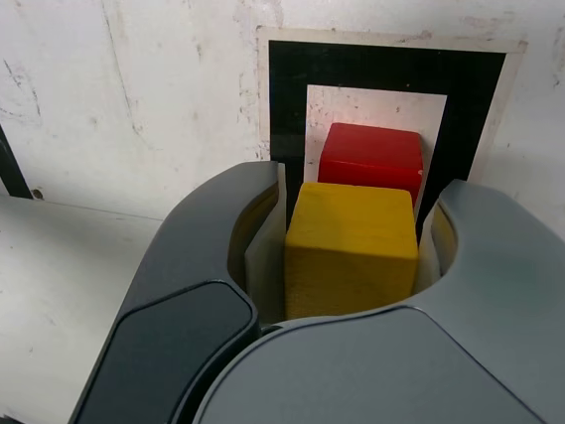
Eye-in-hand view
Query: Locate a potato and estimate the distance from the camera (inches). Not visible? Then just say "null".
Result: null
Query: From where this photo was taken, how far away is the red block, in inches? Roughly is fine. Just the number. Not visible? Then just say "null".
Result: 6
